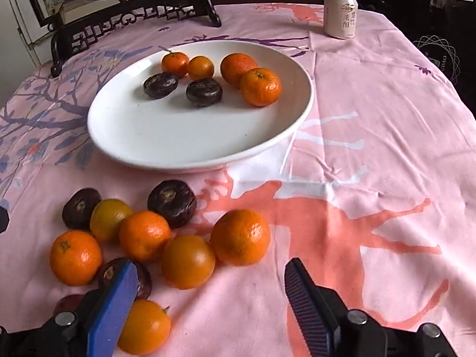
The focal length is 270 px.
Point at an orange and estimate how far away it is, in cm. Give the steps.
Location: (239, 239)
Edges: (210, 237), (270, 237)
Size in the image = 270 - 210 = 60 px
Actual size ≈ 3.9 cm
Depth = focal length * actual size / size in the image = 270 * 3.9 / 60 = 17.6 cm
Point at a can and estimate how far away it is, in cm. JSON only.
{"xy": [341, 4], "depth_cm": 35.4}
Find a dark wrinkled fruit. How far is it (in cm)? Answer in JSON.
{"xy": [170, 199], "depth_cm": 21.3}
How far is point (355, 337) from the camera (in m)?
0.064
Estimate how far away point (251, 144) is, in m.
0.251
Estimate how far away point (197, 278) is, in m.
0.169
